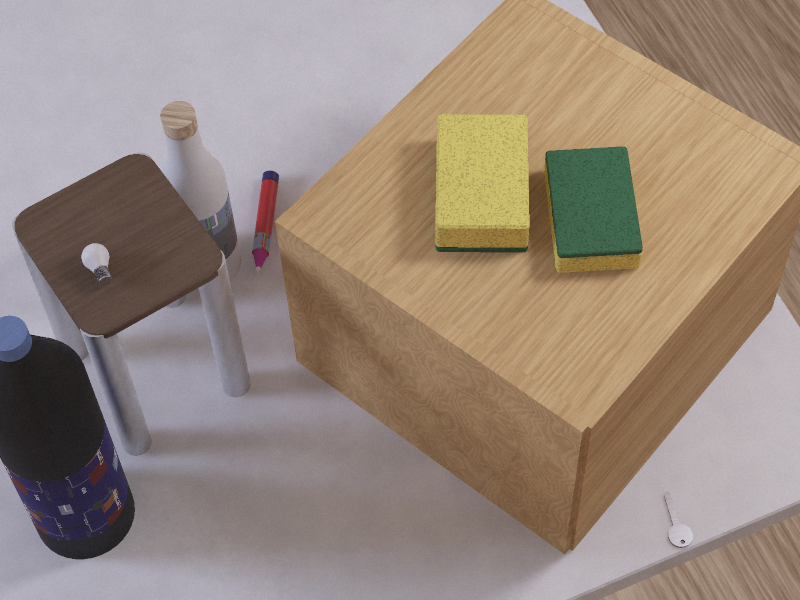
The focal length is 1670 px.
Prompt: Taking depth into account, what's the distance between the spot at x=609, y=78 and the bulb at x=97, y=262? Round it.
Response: approximately 0.5 m

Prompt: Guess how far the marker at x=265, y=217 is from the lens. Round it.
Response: approximately 1.6 m

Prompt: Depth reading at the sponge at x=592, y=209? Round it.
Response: approximately 1.3 m

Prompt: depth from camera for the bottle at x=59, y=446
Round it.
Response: approximately 1.3 m

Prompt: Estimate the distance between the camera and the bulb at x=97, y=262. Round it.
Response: approximately 1.4 m

